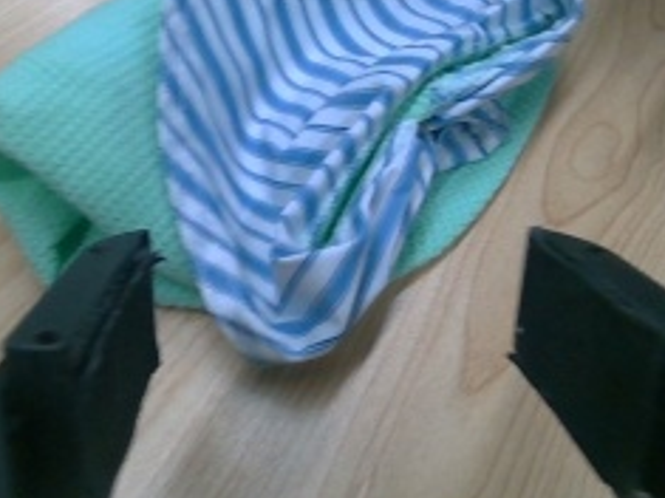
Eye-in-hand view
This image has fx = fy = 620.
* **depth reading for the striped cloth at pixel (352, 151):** 152 mm
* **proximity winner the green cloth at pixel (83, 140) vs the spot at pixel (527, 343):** the spot at pixel (527, 343)
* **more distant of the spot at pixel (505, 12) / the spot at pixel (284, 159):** the spot at pixel (505, 12)
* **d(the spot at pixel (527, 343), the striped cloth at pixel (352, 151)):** 69 mm
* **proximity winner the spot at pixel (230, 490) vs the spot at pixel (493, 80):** the spot at pixel (230, 490)
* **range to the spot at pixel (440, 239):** 167 mm
